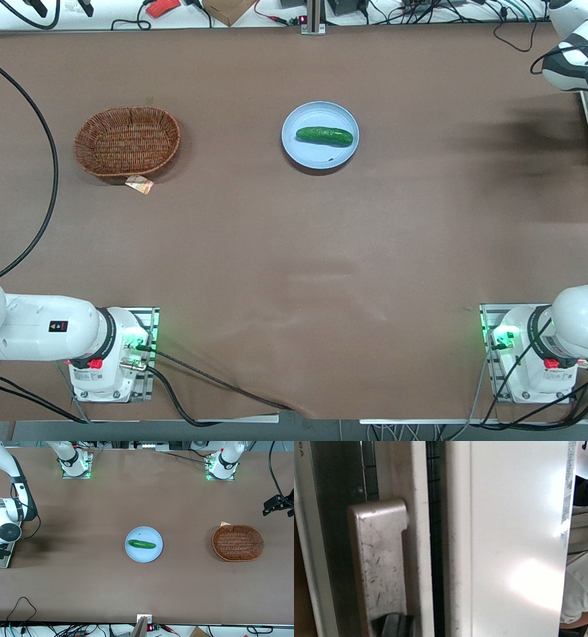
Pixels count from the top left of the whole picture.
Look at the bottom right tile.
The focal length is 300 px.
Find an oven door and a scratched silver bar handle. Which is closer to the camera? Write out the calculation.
Oven door: at (331, 478), depth ≈ 21.5 cm
Scratched silver bar handle: at (378, 563), depth ≈ 14.2 cm
Depths: 14.2 < 21.5
Closer: scratched silver bar handle
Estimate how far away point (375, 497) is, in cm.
17.8
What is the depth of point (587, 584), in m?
1.039
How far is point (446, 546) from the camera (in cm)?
15.7
